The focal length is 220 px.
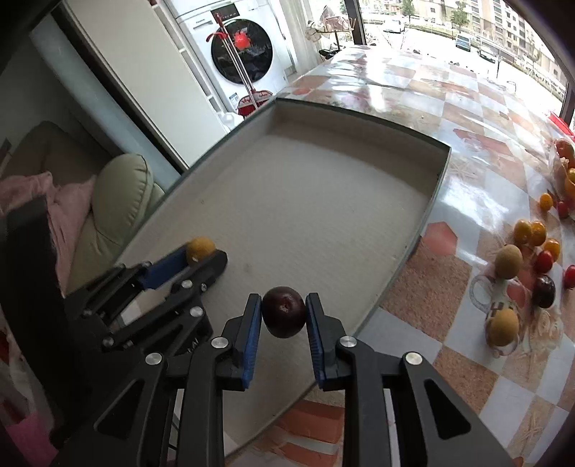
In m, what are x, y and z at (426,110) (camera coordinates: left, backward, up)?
(-0.190, -0.204, 0.178)

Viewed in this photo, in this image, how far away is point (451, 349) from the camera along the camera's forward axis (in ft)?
0.34

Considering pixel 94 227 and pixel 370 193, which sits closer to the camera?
pixel 370 193

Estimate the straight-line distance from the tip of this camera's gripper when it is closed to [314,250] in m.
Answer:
0.05

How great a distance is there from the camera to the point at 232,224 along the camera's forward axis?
19.5cm

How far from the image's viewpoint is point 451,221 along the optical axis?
0.462ft

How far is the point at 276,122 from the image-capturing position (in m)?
0.24

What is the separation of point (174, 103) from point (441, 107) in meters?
0.86

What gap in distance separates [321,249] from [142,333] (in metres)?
0.13

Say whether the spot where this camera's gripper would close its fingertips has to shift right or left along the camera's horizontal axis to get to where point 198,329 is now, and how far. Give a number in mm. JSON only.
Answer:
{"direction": "left", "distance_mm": 44}

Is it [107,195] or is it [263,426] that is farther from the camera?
[107,195]

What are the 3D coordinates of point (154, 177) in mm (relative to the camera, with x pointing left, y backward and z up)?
(538, -792, 289)

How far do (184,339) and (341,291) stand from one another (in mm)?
102

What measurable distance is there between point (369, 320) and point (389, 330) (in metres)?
0.02

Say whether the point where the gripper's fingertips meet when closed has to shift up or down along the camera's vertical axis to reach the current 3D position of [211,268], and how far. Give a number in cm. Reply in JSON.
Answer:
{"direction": "up", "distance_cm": 2.0}

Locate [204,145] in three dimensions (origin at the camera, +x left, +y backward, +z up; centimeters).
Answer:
(34.6, -87.2, 44.8)

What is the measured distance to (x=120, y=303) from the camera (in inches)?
5.02

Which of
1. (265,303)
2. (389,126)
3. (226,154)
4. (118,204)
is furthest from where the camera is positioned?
(118,204)

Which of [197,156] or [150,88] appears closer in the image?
[150,88]

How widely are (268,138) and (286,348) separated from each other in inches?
8.80

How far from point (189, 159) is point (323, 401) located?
0.98 metres

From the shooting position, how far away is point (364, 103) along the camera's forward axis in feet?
0.77

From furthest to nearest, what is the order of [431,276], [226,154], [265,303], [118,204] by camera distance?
[118,204], [226,154], [431,276], [265,303]

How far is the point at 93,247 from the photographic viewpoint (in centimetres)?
44.9

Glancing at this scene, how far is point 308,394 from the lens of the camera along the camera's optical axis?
119 mm

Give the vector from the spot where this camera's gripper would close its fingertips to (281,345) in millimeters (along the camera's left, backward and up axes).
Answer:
(1, -8, -30)

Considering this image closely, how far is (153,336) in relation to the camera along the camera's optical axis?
9.6 centimetres
